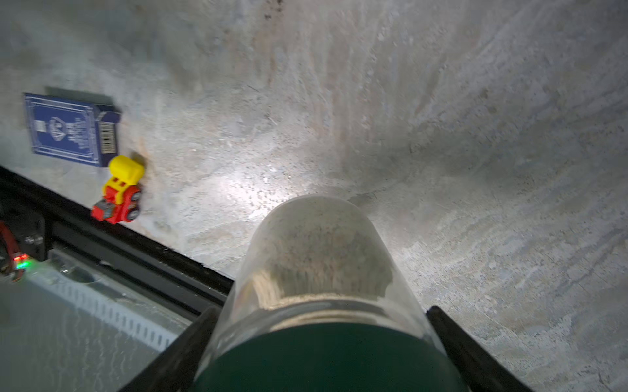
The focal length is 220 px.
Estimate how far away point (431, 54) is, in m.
0.174
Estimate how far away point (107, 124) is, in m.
0.229
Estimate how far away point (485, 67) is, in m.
0.170
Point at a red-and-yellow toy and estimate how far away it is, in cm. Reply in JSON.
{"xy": [116, 208], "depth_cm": 23.8}
